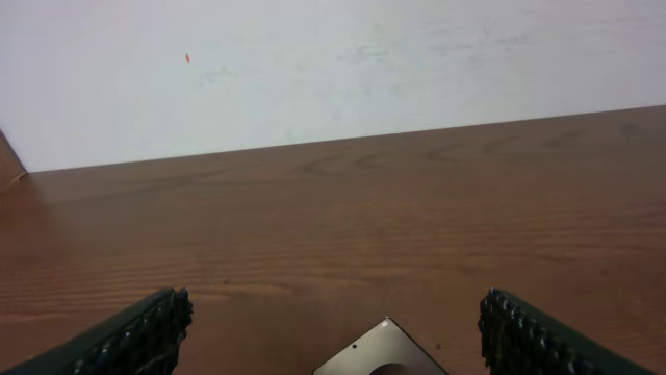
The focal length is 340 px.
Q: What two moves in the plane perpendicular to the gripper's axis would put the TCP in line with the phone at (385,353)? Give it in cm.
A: right: 3.7 centimeters and down: 14.5 centimeters
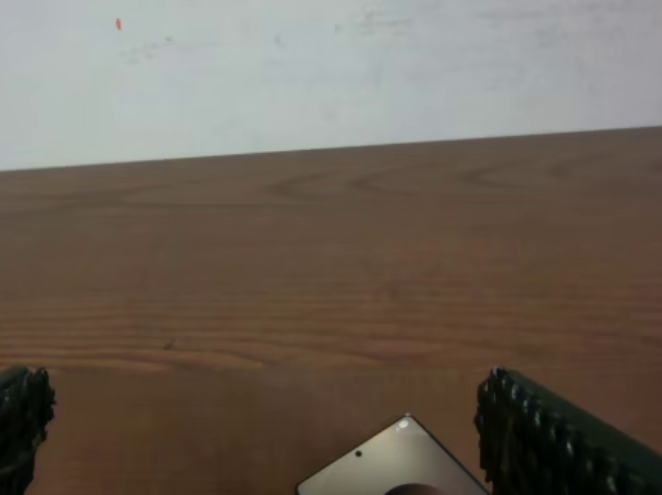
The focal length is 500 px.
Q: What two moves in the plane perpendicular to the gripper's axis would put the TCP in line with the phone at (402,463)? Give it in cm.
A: right: 6.9 centimeters and down: 14.3 centimeters
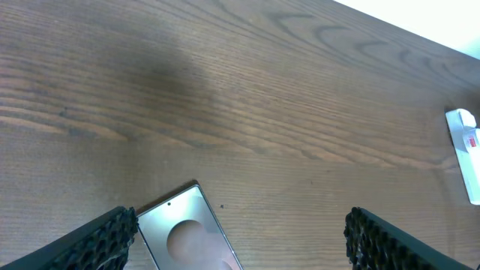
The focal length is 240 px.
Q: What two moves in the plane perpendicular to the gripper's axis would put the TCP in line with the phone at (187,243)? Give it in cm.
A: left: 5.9 centimeters and down: 15.0 centimeters
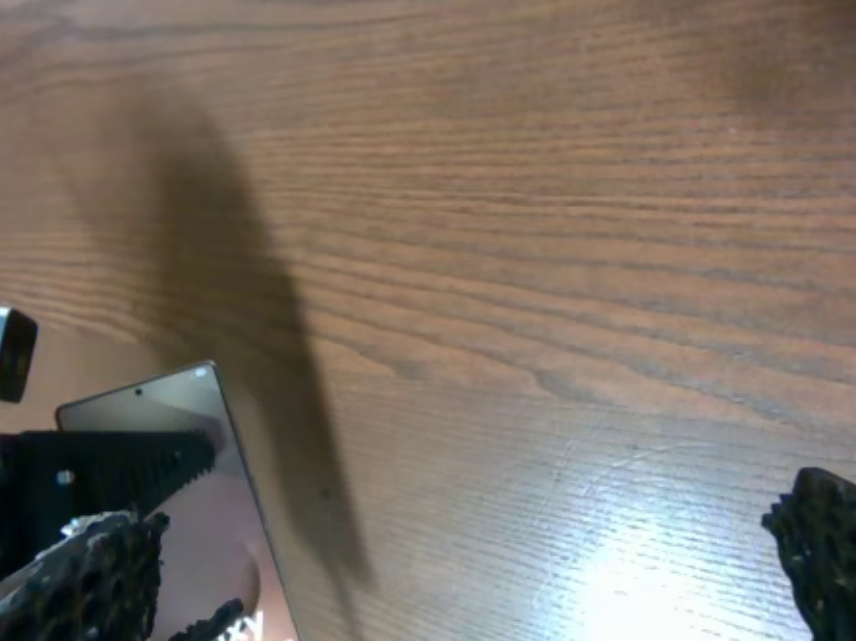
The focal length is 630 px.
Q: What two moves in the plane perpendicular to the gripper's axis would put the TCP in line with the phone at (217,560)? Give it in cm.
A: left: 11.3 centimeters and down: 16.5 centimeters
